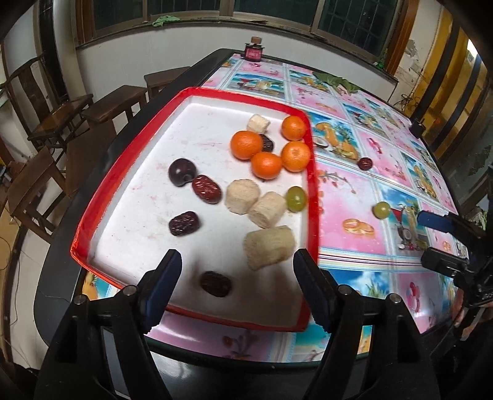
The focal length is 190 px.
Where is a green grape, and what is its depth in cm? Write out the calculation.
Pixel: (295, 199)
Endpoints: (293, 186), (299, 211)
Apparent size = sqrt((299 - 293)^2 + (211 - 186)^2) = 26 px
Actual size: about 2.6 cm
Distance from the camera = focal length * actual size / apparent size = 190 * 2.6 / 26 = 19.0 cm
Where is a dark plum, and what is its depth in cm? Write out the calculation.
Pixel: (182, 172)
Endpoints: (168, 178), (195, 165)
Apparent size = sqrt((195 - 168)^2 + (178 - 165)^2) = 30 px
Actual size: about 2.9 cm
Distance from the camera = focal length * actual size / apparent size = 190 * 2.9 / 30 = 18.4 cm
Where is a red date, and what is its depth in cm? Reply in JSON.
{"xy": [216, 284], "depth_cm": 13.9}
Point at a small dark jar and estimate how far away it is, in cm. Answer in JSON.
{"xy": [253, 51], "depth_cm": 45.8}
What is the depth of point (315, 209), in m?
0.17
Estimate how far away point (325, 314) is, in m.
0.06
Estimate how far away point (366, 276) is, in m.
0.16
